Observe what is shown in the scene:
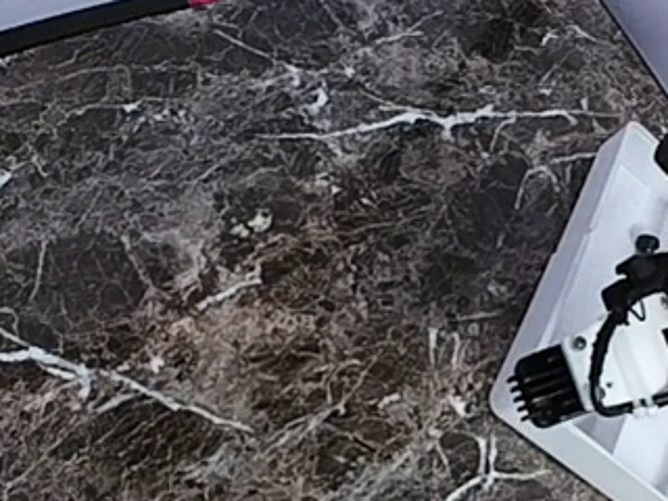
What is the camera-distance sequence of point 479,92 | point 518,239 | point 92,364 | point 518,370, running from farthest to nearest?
point 479,92 > point 518,239 > point 92,364 > point 518,370

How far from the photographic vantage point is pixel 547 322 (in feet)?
1.411

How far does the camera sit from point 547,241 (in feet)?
1.672

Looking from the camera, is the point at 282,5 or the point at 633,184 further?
the point at 633,184

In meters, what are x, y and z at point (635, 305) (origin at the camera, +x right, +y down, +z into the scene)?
(0.154, 0.026, 0.344)

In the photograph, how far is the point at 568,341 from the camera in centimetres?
32.1

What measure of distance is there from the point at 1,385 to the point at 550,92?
47.1cm

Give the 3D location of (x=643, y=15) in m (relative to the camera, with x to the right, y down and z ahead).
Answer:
(0.336, -0.262, 0.708)

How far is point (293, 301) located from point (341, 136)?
0.126m

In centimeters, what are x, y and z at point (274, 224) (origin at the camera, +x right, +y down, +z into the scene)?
(-3.6, -1.6, 43.5)

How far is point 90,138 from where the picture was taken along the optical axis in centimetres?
41.5

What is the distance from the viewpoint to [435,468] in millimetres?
407

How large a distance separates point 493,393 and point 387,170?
0.536 feet

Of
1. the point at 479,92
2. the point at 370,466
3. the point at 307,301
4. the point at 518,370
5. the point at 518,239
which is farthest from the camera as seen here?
the point at 479,92

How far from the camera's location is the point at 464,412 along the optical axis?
429 mm

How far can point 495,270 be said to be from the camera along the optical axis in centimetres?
48.0

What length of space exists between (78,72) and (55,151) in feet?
0.199

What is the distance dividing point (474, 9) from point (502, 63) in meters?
0.058

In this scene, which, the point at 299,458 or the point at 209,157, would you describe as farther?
the point at 209,157

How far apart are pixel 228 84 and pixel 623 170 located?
31.4 cm

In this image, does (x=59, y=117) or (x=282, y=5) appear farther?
(x=282, y=5)

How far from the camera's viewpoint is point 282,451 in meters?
0.380

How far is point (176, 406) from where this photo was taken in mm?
370
